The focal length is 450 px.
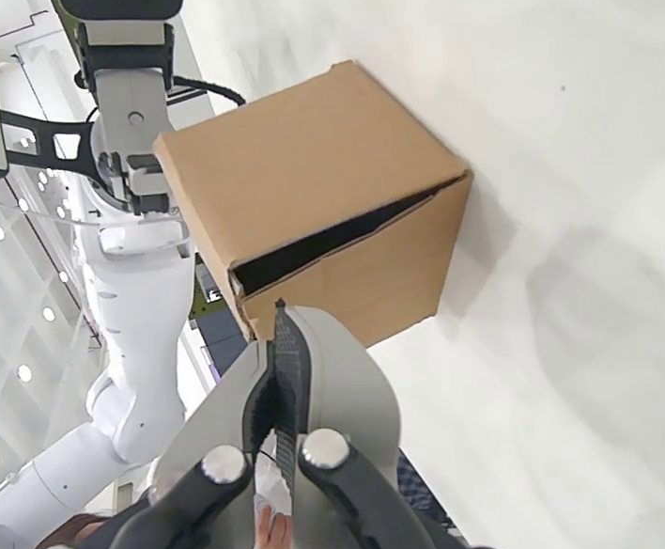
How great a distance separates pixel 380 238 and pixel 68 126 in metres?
0.28

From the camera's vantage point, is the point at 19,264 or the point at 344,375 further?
the point at 19,264

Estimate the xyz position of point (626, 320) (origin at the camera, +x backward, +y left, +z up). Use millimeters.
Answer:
(-96, -63, -9)

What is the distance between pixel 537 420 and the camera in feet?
0.48

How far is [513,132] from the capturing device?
11.1cm

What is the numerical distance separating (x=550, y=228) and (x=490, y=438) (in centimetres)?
11.2

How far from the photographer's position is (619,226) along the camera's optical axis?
0.09m

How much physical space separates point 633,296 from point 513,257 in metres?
0.04

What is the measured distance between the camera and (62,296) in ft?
20.86

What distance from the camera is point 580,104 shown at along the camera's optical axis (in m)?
0.09

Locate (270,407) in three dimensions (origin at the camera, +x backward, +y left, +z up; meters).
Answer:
(-0.106, 0.015, -0.032)

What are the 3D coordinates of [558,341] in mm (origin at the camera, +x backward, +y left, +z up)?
(-121, -61, -17)

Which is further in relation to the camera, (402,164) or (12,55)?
(12,55)

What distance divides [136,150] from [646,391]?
25.2cm

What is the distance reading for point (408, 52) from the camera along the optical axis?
0.14 meters

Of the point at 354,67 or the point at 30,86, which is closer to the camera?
the point at 354,67

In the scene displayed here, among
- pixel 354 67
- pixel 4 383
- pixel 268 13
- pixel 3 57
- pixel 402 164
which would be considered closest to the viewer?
pixel 402 164

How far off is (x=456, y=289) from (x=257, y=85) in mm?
236

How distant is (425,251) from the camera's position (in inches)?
5.94

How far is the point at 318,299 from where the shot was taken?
0.455 ft

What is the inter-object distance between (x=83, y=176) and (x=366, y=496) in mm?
323

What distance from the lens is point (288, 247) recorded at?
13.2 cm

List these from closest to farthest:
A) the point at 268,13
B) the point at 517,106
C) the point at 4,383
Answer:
the point at 517,106 < the point at 268,13 < the point at 4,383
